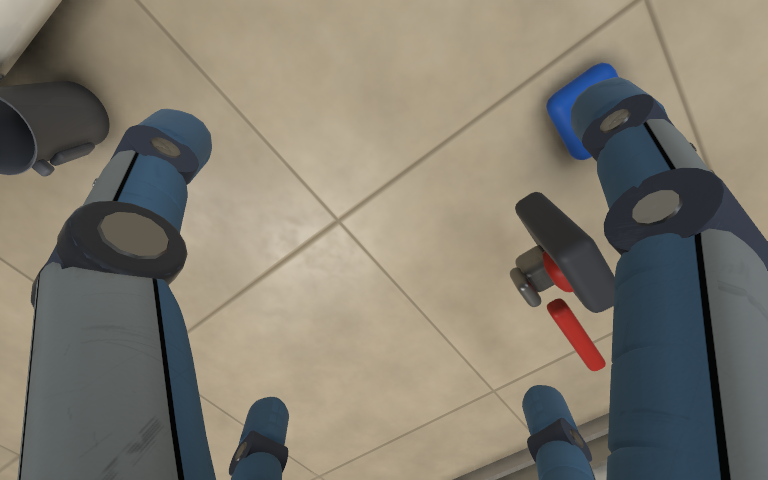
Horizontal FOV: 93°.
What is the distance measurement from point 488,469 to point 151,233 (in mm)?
1248

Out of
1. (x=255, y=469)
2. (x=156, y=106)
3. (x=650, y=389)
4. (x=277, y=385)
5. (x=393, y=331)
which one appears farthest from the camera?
(x=277, y=385)

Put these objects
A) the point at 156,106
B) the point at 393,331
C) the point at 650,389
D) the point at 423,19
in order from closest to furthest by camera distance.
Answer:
the point at 650,389
the point at 423,19
the point at 156,106
the point at 393,331

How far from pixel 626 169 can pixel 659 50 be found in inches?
27.39

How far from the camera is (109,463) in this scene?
0.039 m

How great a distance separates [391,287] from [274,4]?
54.1 cm

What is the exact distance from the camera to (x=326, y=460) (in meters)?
1.061

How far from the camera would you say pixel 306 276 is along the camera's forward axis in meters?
0.768

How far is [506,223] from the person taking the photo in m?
0.713

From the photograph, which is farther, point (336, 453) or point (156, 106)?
point (336, 453)

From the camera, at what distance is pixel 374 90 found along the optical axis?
0.601 m

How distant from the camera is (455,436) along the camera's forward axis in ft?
3.324

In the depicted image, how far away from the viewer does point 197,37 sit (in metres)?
0.565

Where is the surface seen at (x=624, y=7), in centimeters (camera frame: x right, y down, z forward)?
(36.1, -34.9, 54.9)

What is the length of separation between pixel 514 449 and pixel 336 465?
1.691 ft

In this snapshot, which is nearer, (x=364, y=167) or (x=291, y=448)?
(x=364, y=167)

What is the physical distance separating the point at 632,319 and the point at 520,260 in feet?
1.665

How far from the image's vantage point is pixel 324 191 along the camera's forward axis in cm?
68.1

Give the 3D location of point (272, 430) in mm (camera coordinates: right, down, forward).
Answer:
(-45, 78, 149)

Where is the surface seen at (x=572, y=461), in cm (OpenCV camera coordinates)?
(6.4, 7.5, 12.4)

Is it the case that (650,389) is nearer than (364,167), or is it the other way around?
(650,389)

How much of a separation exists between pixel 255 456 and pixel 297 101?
574 mm

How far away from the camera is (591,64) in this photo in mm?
584
